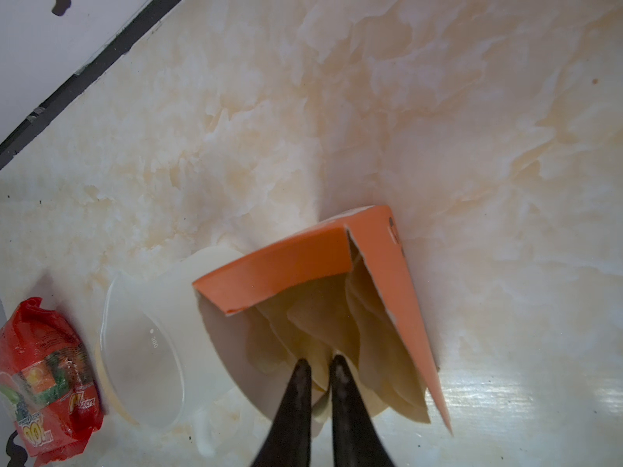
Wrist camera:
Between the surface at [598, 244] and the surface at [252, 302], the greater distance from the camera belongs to the surface at [598, 244].
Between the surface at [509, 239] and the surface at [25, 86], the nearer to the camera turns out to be the surface at [509, 239].
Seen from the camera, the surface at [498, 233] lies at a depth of 14.4 cm.
